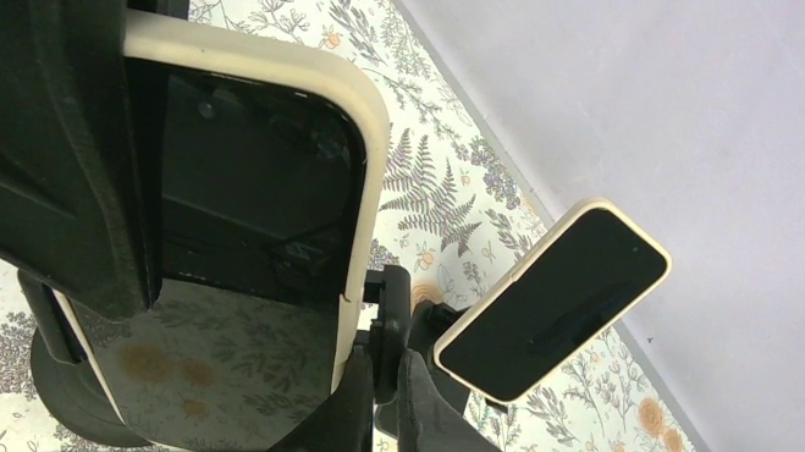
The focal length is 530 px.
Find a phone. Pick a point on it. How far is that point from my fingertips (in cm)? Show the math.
Where the fingertips would meet: at (390, 364), depth ≈ 14.9 cm
Phone: at (595, 265), depth ≈ 31.6 cm
Ahead = object depth - fingertip depth = 31.6 - 14.9 = 16.7 cm
Right of the fingertips ≈ 12.2 cm
Down from the fingertips ≈ -3.8 cm
Straight-line distance = √(ahead² + right² + down²) = √(16.7² + 12.2² + (-3.8)²) = 21.0 cm
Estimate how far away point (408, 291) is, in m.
0.14
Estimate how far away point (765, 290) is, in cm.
47.1
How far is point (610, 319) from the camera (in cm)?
33.6
